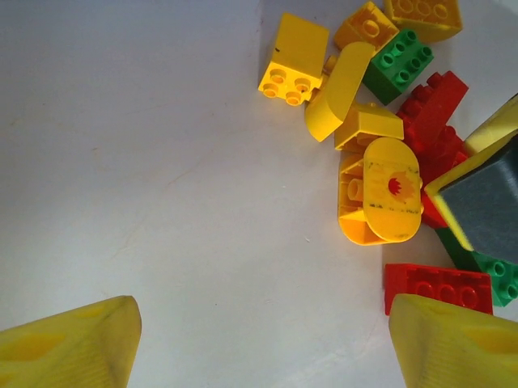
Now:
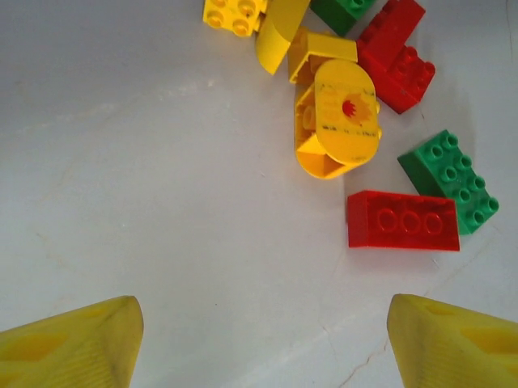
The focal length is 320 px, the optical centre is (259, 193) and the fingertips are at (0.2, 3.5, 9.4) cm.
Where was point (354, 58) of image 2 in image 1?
[401, 136]
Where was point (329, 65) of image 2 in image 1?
[378, 144]
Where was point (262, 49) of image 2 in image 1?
[312, 118]
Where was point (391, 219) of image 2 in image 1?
[428, 292]
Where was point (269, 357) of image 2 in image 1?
out of view
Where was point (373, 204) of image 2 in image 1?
[412, 277]
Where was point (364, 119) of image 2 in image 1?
[408, 196]
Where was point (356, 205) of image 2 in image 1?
[395, 275]
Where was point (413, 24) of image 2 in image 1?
[457, 102]
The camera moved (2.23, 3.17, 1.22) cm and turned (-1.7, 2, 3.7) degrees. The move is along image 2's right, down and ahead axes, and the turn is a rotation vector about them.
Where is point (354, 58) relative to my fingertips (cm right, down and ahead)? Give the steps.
In image 1: (401, 136)
Lens distortion: small
Without the rotation = (401, 136) rotated by (1.7, -2, -3.7) degrees = (384, 118)
Disparity in y = 118 - 58 = 60 px
Pixels from centre = 118 - 193 = -75 px
Depth = (focal length * move down - pixels from centre * move ahead) / disparity = (320 * 3.17 - (-75) * 1.22) / 60 = (1014.4 - (-91.5)) / 60 = 1105.9 / 60 = 18.4 cm
Right of the camera = (x - centre x) * depth / focal length = (354 - 259) * 18.4 / 320 = 5.5 cm
Down from the camera = (y - centre y) * depth / focal length = (58 - 193) * 18.4 / 320 = -7.8 cm
From the fingertips = (right, down, depth) - fingertips = (5.5, -7.8, 18.4) - (0.2, 3.5, 9.4) = (5.3, -11.3, 9.0) cm
Would the fingertips close on that exact spot? no
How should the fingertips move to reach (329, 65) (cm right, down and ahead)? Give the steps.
In image 1: (378, 144)
Lens distortion: small
Without the rotation = (378, 144) rotated by (1.7, -2, -3.7) degrees = (362, 128)
Disparity in y = 128 - 65 = 63 px
Pixels from centre = 128 - 193 = -65 px
Depth = (focal length * move down - pixels from centre * move ahead) / disparity = (320 * 3.17 - (-65) * 1.22) / 63 = (1014.4 - (-79.3)) / 63 = 1093.7 / 63 = 17.4 cm
Right of the camera = (x - centre x) * depth / focal length = (329 - 259) * 17.4 / 320 = 3.8 cm
Down from the camera = (y - centre y) * depth / focal length = (65 - 193) * 17.4 / 320 = -7.0 cm
From the fingertips = (right, down, depth) - fingertips = (3.8, -7.0, 17.4) - (0.2, 3.5, 9.4) = (3.6, -10.5, 8.0) cm
Would the fingertips close on that exact spot? no
